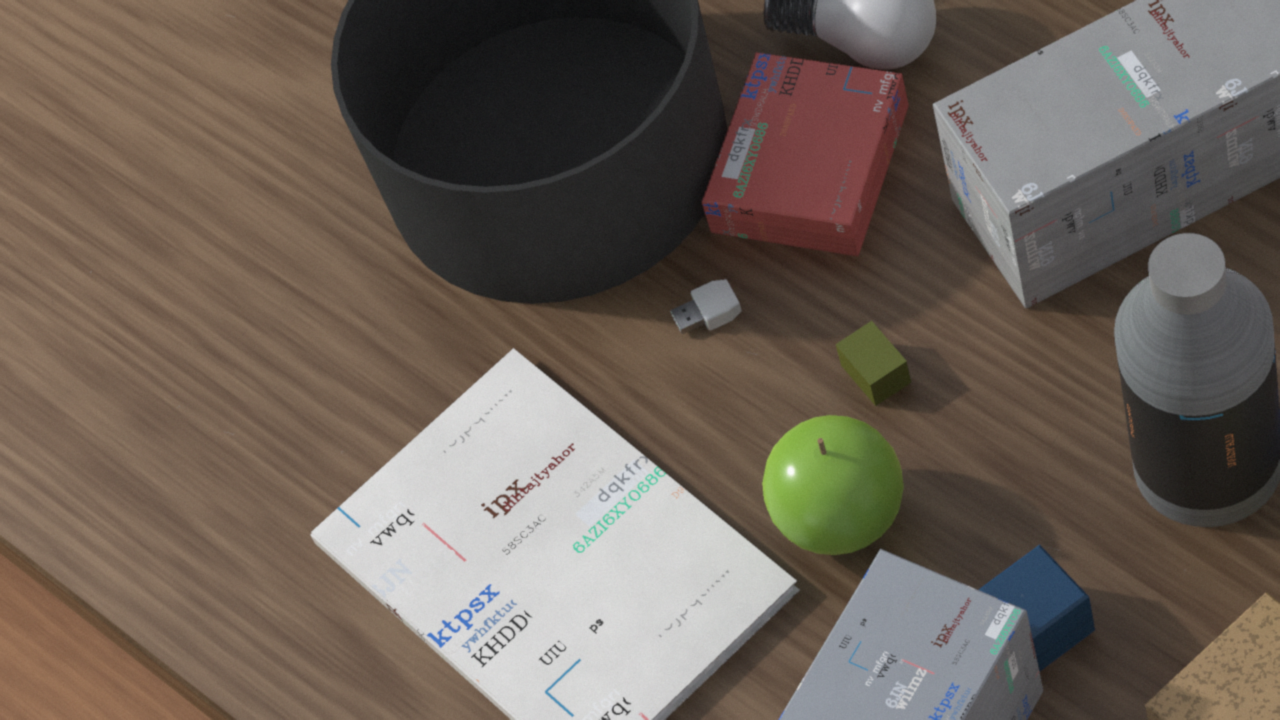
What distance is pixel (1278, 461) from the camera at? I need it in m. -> About 1.52 m.
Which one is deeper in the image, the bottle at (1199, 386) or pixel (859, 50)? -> Pixel (859, 50).
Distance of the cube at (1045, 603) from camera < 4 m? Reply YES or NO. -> YES.
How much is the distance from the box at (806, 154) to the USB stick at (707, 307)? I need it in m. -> About 0.08 m.
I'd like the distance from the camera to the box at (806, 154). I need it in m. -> About 1.64 m.
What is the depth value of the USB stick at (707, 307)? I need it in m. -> About 1.62 m.
